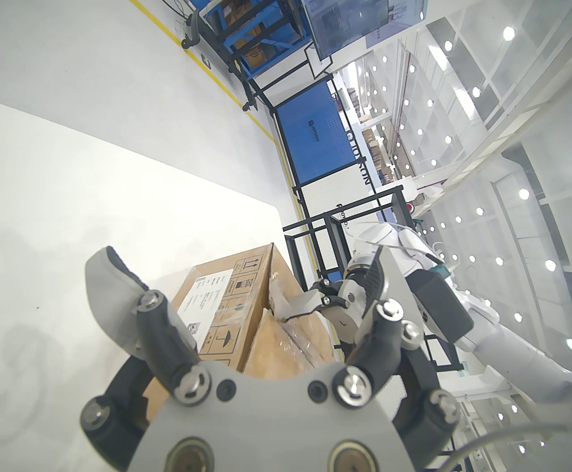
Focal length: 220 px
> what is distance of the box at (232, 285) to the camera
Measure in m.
0.29
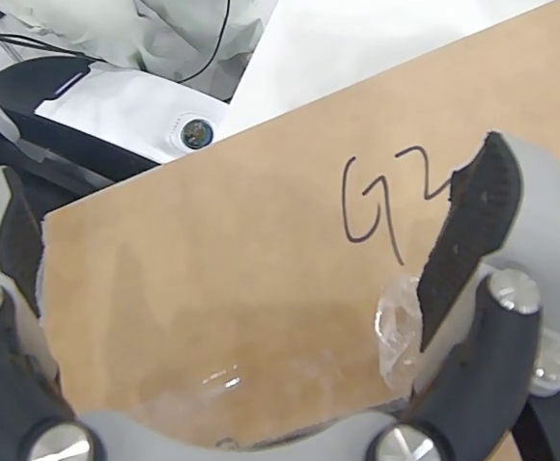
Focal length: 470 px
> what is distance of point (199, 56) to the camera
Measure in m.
0.89
